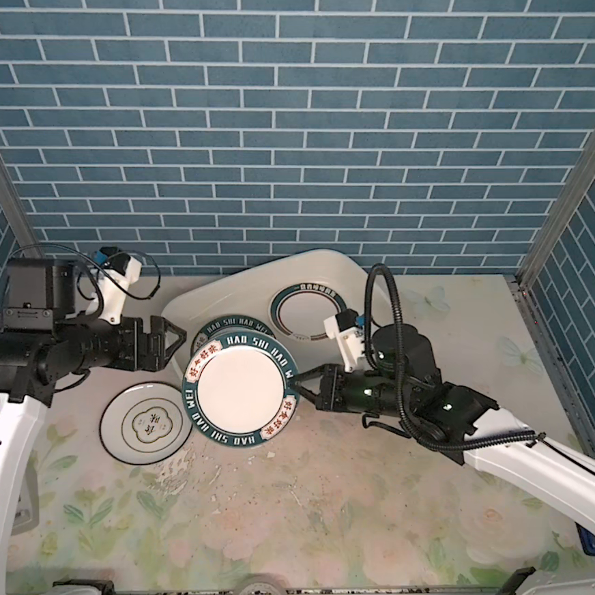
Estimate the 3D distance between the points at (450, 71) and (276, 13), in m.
0.323
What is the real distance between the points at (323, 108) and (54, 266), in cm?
63.3
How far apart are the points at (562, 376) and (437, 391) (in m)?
0.679
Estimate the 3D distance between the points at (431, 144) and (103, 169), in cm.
67.1
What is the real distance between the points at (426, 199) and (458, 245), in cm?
17.8
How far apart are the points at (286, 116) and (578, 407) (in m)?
0.855
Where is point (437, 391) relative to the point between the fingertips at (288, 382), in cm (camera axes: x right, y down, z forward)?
17.7, -0.7, -14.9
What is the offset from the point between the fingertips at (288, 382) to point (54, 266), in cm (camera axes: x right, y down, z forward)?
-25.0, -14.9, -24.7
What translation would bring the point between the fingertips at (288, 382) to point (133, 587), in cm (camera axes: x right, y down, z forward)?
-24.6, 33.1, 3.6
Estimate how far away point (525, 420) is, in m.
1.008
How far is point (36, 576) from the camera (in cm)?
81.2
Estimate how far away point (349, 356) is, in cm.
71.1
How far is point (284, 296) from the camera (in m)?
1.187
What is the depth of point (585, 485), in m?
0.476
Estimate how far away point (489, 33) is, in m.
0.843
